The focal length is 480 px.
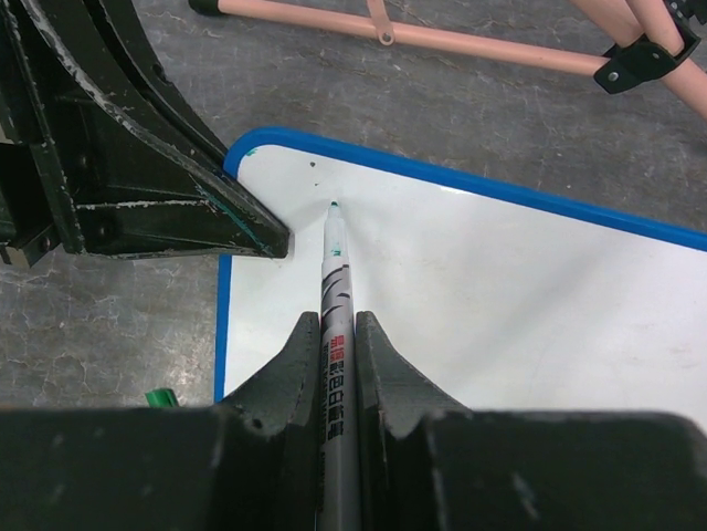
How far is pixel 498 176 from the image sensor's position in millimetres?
365

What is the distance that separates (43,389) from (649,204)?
46.1 centimetres

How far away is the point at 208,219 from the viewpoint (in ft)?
0.622

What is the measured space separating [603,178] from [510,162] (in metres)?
0.074

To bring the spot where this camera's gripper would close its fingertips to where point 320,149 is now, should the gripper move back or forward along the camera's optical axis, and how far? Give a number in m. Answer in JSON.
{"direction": "forward", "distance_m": 0.025}

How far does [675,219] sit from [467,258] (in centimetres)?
26.5

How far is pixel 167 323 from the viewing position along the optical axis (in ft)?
1.086

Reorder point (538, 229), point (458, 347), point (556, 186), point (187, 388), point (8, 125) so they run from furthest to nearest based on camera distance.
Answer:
point (556, 186) → point (187, 388) → point (458, 347) → point (538, 229) → point (8, 125)

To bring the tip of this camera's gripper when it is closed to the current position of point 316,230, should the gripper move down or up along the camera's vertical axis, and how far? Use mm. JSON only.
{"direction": "up", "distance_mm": 32}

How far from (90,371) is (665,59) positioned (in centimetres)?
41.6

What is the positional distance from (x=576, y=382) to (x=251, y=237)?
174 millimetres

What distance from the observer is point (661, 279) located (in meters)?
0.194

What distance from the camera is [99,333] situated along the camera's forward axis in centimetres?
32.7

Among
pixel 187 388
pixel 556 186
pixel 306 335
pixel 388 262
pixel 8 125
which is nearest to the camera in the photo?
pixel 306 335

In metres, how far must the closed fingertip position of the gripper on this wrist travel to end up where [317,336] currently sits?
0.033

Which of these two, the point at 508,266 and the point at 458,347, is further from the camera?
the point at 458,347

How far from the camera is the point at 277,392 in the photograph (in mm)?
83

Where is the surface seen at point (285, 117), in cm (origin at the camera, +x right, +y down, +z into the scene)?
(-5.1, -11.2, 36.1)

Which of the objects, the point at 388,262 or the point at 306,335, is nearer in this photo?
the point at 306,335

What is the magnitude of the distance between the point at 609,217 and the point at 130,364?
30.1 centimetres

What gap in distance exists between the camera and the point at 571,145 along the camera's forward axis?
14.68 inches

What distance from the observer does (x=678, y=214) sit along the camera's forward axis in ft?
1.213

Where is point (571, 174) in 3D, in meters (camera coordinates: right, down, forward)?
(0.168, -0.070, 0.369)

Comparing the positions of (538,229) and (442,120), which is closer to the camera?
(538,229)

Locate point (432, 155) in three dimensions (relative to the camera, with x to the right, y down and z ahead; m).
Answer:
(0.060, -0.084, 0.364)

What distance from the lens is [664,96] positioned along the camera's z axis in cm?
38.5

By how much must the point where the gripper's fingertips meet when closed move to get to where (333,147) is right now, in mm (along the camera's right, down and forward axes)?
(-4, -60, 24)
